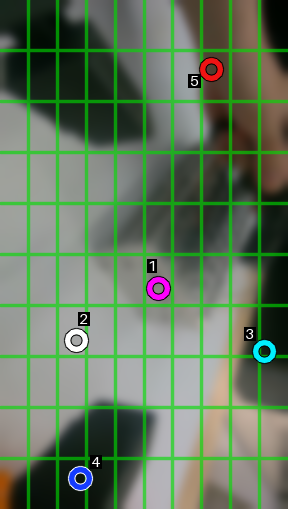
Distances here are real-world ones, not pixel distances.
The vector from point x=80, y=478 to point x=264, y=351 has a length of 151.0 centimetres.
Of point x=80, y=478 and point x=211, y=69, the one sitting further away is point x=211, y=69.
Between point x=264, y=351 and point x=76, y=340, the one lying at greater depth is point x=264, y=351.
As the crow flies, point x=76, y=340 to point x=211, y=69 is 27.0 centimetres.
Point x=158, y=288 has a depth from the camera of 23.2 centimetres.
